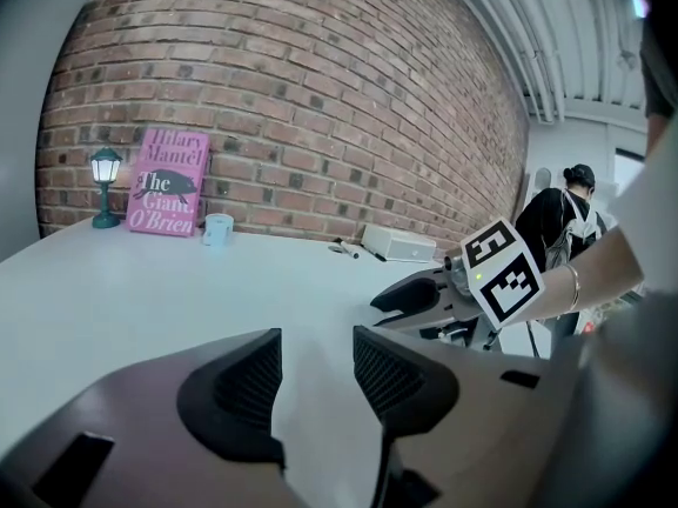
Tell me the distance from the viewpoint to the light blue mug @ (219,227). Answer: Around 36.6 centimeters
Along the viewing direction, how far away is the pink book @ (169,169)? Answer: Around 30.7 centimeters
